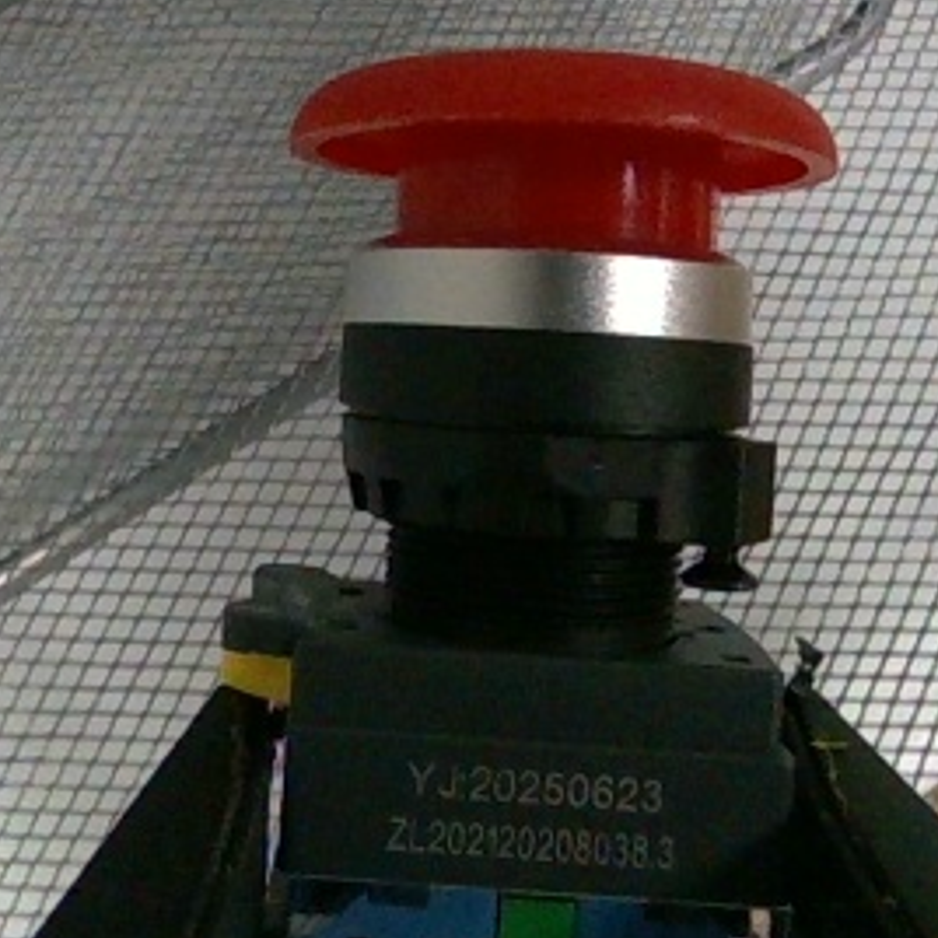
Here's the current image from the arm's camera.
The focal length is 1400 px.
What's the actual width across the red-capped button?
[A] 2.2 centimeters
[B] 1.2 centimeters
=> B
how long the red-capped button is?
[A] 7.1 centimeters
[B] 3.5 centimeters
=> B
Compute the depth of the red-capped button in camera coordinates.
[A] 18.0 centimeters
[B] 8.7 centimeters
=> B
